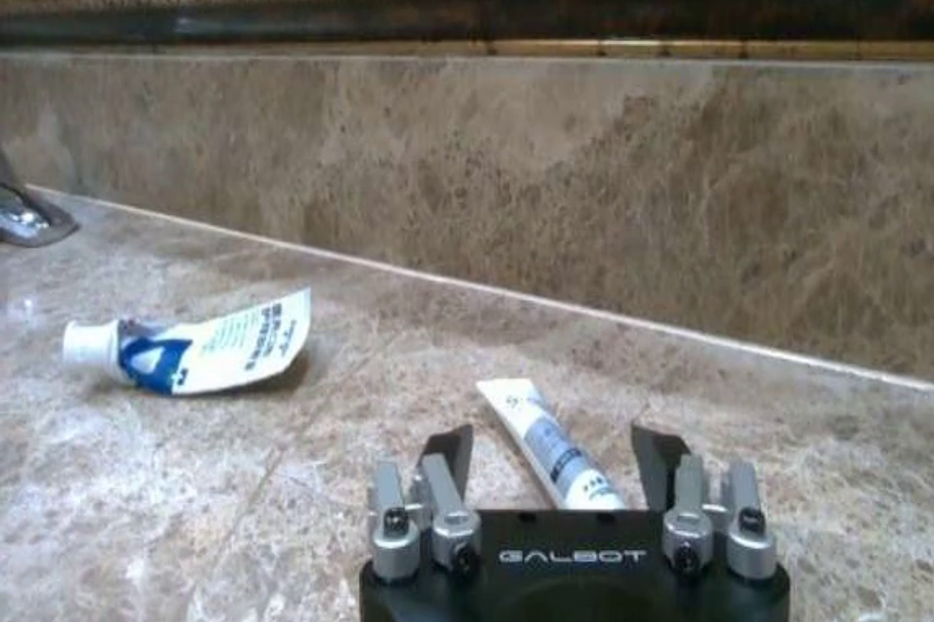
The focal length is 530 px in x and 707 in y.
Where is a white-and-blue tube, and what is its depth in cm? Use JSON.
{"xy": [196, 346], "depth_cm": 34.2}
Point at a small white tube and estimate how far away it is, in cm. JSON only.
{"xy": [544, 439], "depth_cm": 24.6}
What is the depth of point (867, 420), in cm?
26.4
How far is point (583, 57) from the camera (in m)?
0.30
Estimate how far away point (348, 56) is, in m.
0.38
